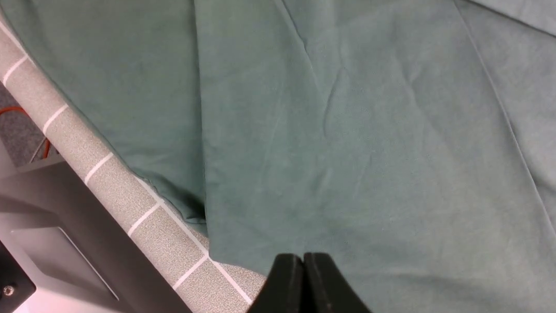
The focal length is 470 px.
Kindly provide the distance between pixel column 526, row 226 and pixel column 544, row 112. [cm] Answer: 7.2 cm
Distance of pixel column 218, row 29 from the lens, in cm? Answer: 32.7 cm
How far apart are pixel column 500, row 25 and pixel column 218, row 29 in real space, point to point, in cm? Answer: 18.5 cm
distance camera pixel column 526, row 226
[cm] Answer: 29.0 cm
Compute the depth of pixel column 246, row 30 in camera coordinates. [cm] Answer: 32.4 cm
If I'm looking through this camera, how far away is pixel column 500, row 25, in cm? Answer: 30.2 cm
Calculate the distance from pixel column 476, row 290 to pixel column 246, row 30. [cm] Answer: 22.5 cm
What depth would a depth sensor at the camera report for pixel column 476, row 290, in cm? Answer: 29.0 cm
